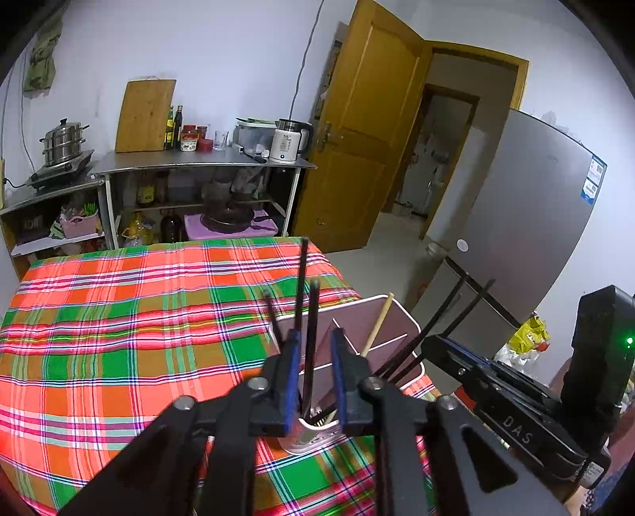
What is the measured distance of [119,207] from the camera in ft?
3.312

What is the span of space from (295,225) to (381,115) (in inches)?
38.63

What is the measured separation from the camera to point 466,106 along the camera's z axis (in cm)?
206.6

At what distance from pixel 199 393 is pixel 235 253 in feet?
1.045

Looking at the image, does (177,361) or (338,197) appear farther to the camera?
(338,197)

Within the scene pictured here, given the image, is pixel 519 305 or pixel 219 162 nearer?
pixel 519 305

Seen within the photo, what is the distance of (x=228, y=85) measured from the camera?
1.075m

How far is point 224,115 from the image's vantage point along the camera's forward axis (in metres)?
1.194

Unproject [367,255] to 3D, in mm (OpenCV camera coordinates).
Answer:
(478, -156, 2145)

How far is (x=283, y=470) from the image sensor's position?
7.99 inches

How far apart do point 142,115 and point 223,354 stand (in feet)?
4.591

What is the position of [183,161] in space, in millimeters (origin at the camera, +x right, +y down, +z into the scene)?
(-593, -508, 921)

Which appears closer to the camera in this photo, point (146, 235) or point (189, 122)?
point (189, 122)

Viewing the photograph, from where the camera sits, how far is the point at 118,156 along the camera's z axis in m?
0.879

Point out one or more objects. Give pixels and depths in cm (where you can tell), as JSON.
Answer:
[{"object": "black chopstick", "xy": [311, 341]}, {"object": "steel counter", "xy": [199, 160], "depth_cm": 97.5}]

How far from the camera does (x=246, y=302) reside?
0.379 m

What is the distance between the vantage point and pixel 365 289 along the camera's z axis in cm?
172.4

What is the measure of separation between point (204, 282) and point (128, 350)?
0.616 feet
